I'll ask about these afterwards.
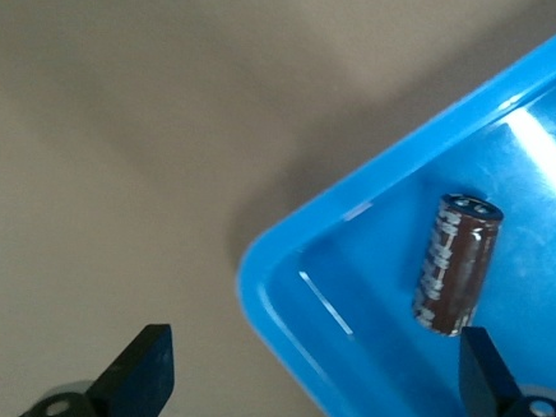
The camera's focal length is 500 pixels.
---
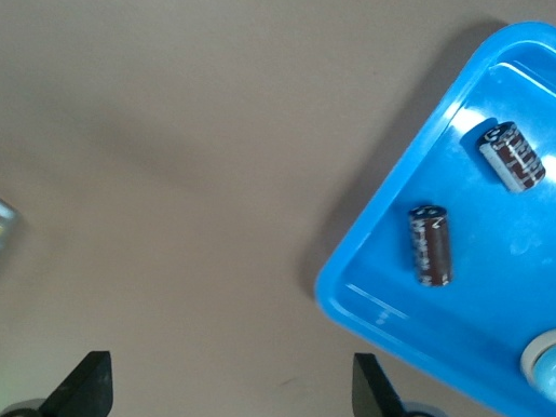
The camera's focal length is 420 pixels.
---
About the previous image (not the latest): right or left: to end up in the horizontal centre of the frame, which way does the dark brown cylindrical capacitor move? left
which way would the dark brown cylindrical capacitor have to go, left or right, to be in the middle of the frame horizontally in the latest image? left
